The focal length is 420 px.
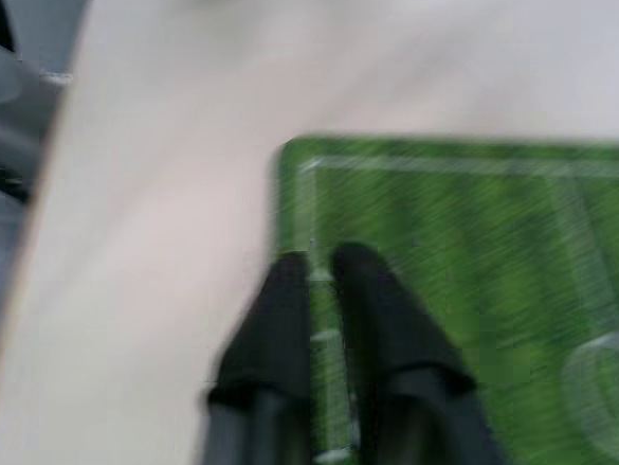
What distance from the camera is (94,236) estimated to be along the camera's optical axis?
144 mm

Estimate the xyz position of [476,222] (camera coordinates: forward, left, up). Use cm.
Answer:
(14.6, -5.8, 0.3)

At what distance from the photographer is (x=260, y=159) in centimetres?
15.5

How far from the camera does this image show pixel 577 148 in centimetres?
16.1

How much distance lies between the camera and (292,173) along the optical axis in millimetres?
152

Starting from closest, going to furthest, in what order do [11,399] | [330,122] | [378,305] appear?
[378,305] → [11,399] → [330,122]

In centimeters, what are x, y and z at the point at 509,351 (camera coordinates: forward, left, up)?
(12.9, -6.2, -3.7)

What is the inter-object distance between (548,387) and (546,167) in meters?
0.079

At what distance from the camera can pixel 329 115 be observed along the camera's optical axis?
0.537ft

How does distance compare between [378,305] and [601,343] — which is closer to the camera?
[378,305]

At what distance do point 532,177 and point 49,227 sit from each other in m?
0.176

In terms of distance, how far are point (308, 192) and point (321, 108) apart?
0.128ft

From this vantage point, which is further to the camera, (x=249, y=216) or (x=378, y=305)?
(x=249, y=216)

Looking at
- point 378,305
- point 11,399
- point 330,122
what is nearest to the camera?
point 378,305

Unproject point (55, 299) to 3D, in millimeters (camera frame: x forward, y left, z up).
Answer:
(135, 83, -22)

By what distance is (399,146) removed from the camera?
0.157 metres

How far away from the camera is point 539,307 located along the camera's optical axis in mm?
135

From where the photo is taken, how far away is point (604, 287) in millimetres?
139

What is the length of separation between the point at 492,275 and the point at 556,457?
54 mm

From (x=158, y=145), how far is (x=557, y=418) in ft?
0.531

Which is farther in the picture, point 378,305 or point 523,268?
point 523,268

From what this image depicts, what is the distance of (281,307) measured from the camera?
0.070m

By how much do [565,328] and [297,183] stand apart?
100 mm
